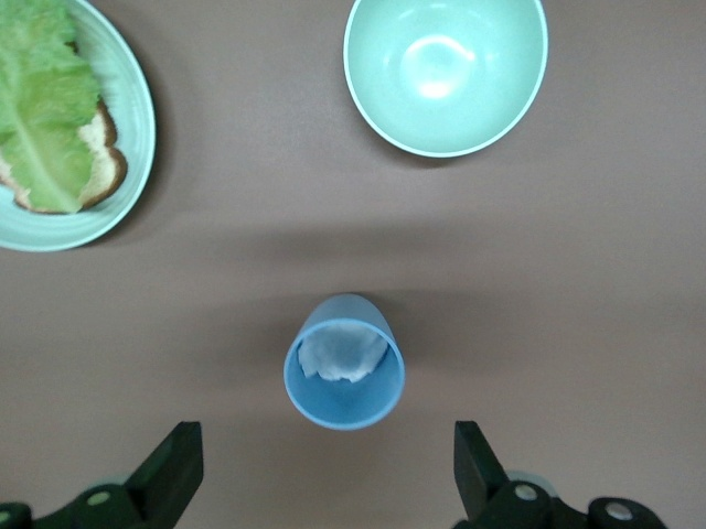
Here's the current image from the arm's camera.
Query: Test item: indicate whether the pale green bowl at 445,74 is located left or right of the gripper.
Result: right
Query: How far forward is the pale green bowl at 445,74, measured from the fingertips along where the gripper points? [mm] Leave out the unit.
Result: 179
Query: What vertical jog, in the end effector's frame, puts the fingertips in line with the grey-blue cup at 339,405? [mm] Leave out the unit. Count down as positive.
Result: 51
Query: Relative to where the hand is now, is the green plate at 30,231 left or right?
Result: left
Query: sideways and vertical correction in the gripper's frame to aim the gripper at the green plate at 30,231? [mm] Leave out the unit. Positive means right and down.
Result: -256, -76
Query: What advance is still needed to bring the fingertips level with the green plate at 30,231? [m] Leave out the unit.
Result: 0.189
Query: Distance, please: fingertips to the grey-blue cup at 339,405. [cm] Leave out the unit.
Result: 15.5
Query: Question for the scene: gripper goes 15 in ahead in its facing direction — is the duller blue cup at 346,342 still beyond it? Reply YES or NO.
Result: NO
